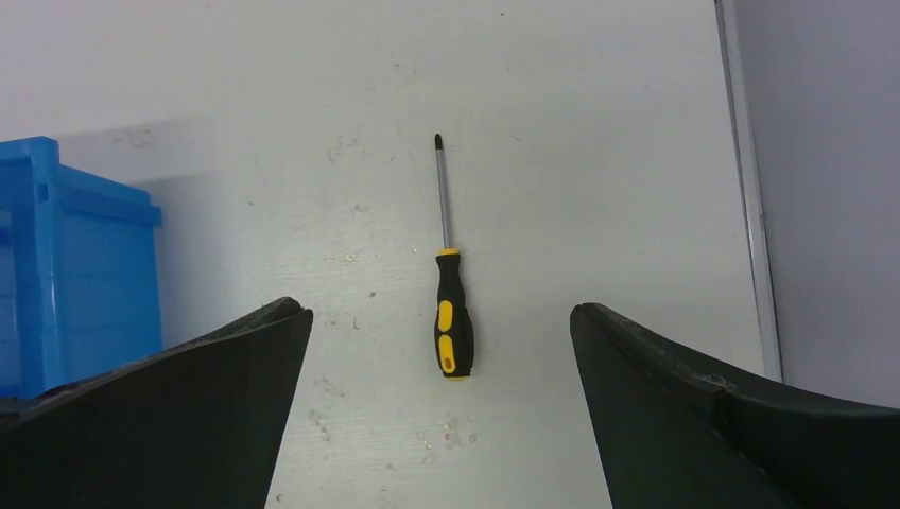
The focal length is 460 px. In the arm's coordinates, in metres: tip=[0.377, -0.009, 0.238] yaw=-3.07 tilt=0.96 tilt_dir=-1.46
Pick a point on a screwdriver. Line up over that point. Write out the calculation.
Screwdriver: pixel (452, 318)
Going straight down, the gripper lands at: (457, 300)
Offset right in the picture ~ -0.004 m
Offset up in the picture ~ -0.014 m
Picture right, in the arm's axes = (cos(yaw), sin(yaw)) = (cos(-3.07), sin(-3.07)) = (-0.997, -0.072)
Picture up, in the arm's axes = (-sin(yaw), cos(yaw)) = (0.072, -0.997)
Move = offset right * picture right + offset up * picture up = -0.004 * (-0.997, -0.072) + (-0.014) * (0.072, -0.997) = (0.003, 0.014) m
Target = tip + move = (0.377, -0.009) + (0.003, 0.014) = (0.380, 0.005) m
Distance to move = sqrt(0.003**2 + 0.014**2) = 0.014 m
Lined up already (within 0.02 m)? 0.014 < 0.02, so yes
